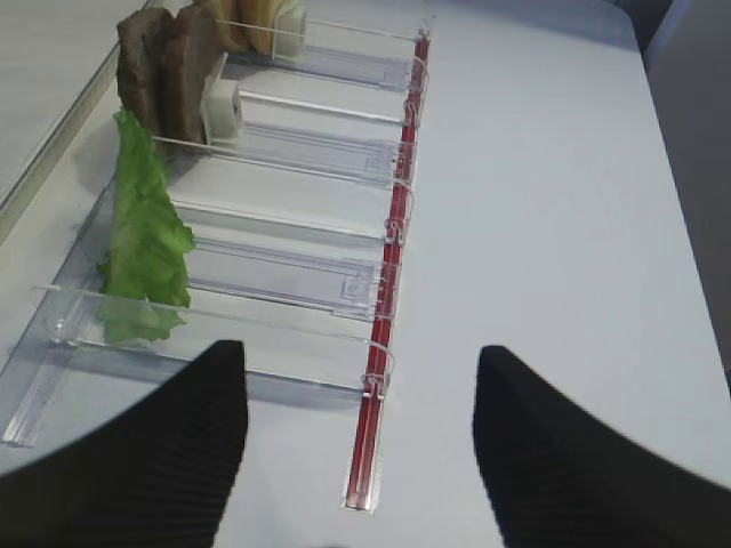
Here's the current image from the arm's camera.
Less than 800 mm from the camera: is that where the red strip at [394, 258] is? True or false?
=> True
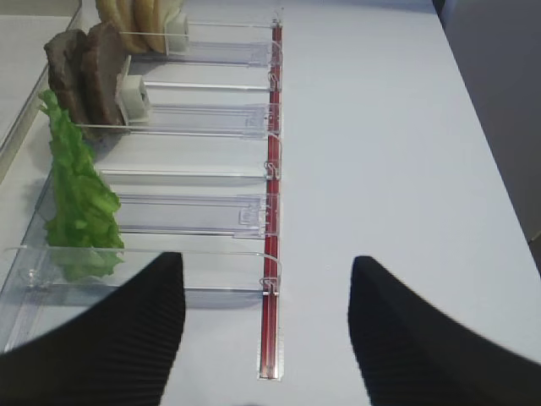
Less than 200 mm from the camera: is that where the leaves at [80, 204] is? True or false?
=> False
